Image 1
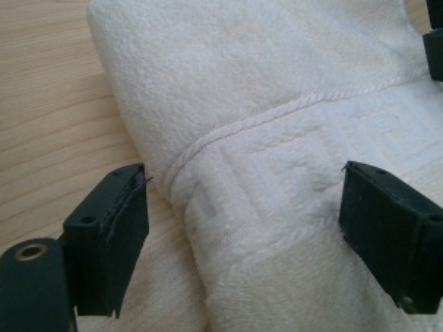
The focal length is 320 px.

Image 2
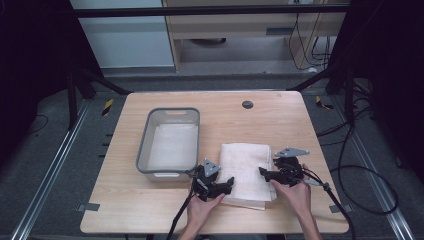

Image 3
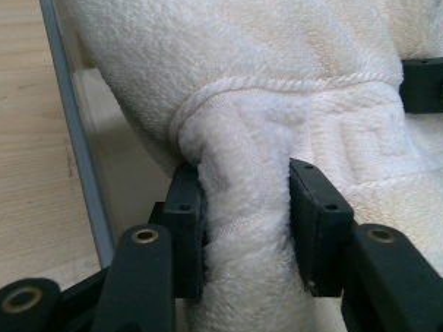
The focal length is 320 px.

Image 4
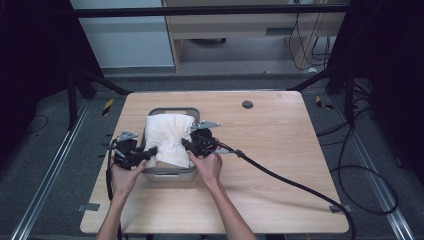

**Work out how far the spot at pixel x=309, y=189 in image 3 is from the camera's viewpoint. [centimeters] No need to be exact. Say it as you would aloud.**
Eight centimetres.

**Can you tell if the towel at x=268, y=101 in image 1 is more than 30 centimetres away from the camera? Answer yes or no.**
No.

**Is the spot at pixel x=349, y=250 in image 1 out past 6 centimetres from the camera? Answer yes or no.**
Yes.

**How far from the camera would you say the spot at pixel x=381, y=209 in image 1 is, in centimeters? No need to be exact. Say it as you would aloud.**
Eight centimetres.

